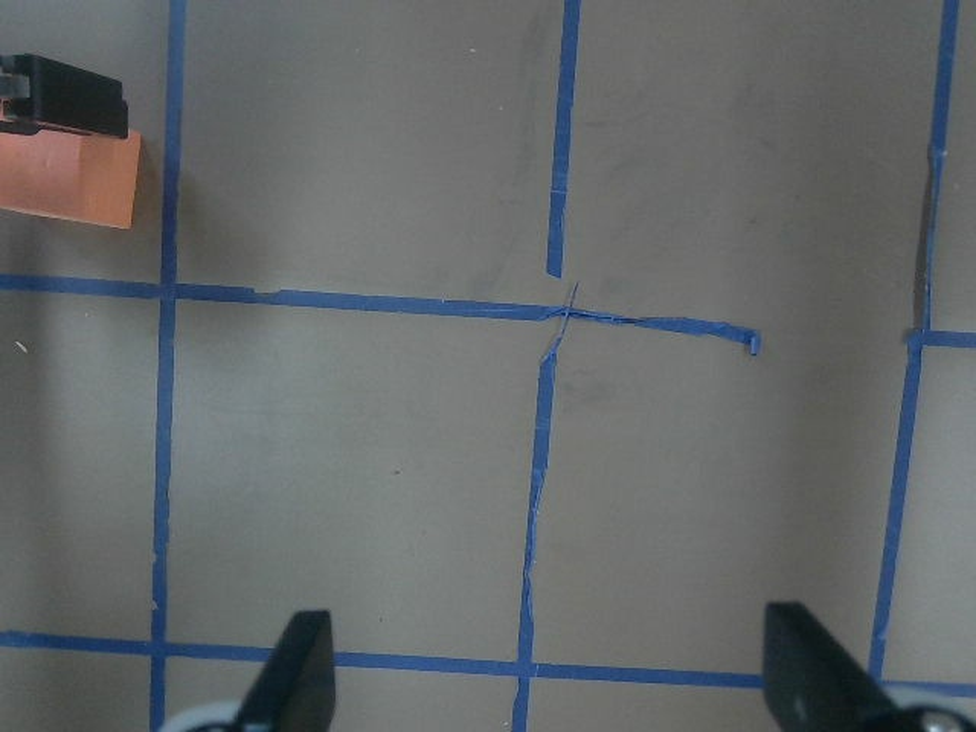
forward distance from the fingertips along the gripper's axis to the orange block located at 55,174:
23 cm
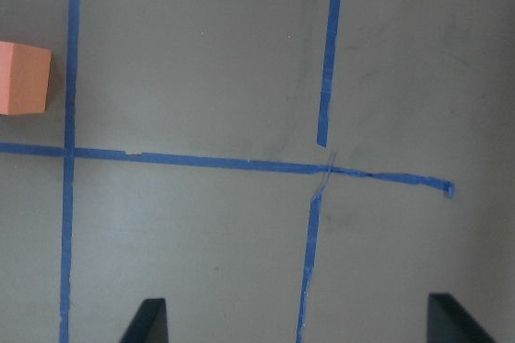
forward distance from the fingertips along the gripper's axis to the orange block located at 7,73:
19 cm
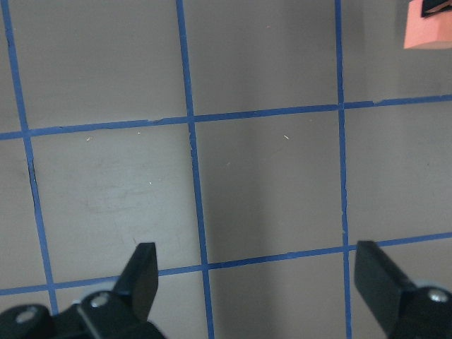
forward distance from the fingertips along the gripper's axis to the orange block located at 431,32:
22 cm
